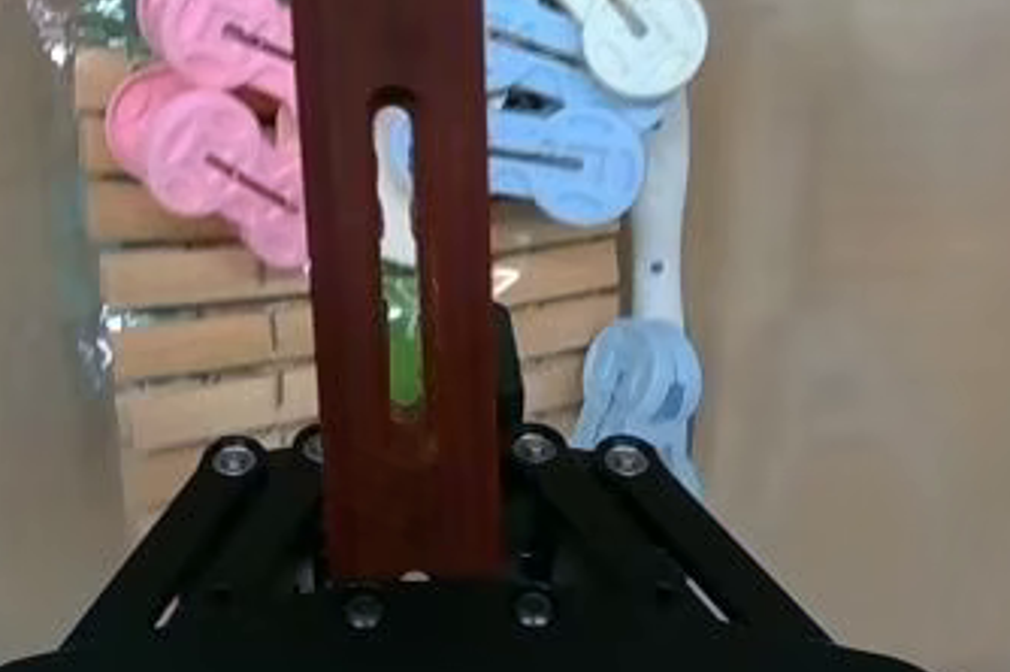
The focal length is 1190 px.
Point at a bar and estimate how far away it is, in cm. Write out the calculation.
Location: (373, 25)
Edges: (298, 33), (479, 25)
Size in pixels = √((479 − 298)² + (33 − 25)²) = 181 px
Physical size ≈ 2.0 cm
Depth = focal length × physical size / size in pixels = 1190 × 2.0 / 181 = 13.1 cm
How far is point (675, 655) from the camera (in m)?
0.118
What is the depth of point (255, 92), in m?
0.247
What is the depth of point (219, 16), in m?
0.242
